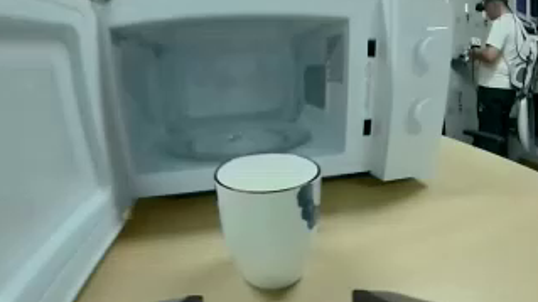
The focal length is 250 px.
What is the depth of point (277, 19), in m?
0.28
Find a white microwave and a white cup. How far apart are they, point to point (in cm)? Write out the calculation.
White microwave: pixel (250, 93), depth: about 55.6 cm
White cup: pixel (267, 218), depth: about 18.4 cm
Difference across the image: about 22.4 cm
Depth difference = 55.6 - 18.4 = 37.2 cm
Straight-line distance = sqrt(difference across the image^2 + depth difference^2) = sqrt(22.4^2 + 37.2^2) = 43.4 cm
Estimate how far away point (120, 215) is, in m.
0.27
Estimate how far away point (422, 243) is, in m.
0.25
